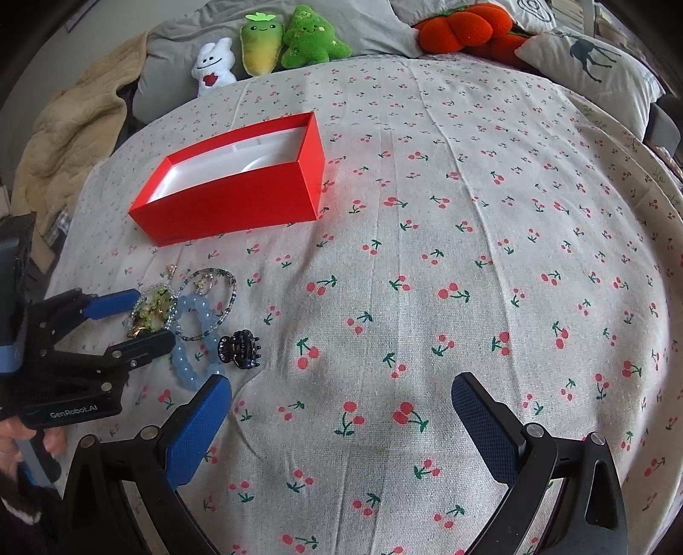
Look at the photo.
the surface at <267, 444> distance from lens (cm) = 11.1
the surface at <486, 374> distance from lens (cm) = 12.0
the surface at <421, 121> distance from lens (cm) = 25.8
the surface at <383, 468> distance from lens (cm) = 10.0
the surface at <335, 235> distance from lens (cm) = 18.0
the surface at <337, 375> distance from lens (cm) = 13.3
